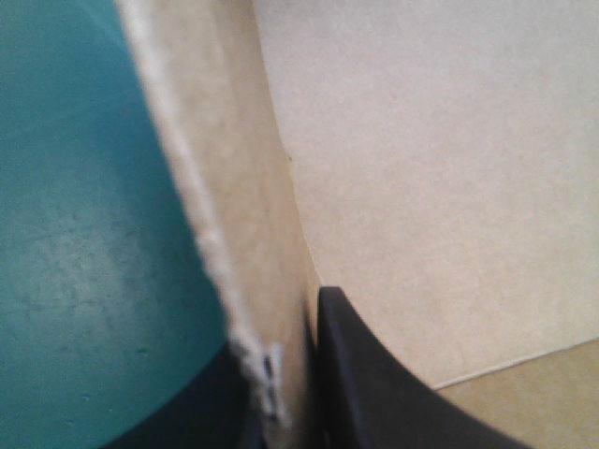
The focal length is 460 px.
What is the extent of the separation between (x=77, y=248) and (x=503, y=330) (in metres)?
0.170

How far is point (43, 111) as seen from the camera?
0.166m

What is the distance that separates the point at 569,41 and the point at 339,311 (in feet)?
0.436

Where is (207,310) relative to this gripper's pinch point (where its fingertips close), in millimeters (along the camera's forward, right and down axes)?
(66, -37, 12)

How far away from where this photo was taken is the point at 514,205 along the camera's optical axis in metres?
0.175

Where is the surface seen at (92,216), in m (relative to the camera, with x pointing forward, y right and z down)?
(0.175, -0.076, 0.006)

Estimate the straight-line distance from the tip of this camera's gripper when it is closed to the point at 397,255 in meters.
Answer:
0.071

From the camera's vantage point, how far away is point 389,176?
17.2 centimetres

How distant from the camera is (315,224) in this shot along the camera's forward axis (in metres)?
0.175

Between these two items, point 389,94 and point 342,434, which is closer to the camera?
point 342,434

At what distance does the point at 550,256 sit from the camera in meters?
0.181

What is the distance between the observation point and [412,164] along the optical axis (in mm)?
171

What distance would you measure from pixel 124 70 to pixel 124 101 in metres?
0.011

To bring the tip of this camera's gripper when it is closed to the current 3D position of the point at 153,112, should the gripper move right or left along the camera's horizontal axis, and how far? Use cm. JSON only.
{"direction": "left", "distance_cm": 5.3}

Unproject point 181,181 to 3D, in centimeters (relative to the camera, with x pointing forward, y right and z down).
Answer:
(17.4, -4.3, -0.7)

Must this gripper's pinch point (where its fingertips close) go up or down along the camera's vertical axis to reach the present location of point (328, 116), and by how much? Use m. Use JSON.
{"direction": "up", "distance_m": 0.062}

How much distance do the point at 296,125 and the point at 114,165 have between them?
68 mm

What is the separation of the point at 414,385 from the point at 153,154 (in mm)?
130

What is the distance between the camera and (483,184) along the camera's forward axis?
6.82 inches

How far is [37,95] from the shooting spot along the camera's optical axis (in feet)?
0.541

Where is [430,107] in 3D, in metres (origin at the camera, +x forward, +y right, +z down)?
(0.166, 0.048, -0.034)

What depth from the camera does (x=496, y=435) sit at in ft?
0.196

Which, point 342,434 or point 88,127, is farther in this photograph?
point 88,127

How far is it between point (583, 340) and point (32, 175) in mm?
224
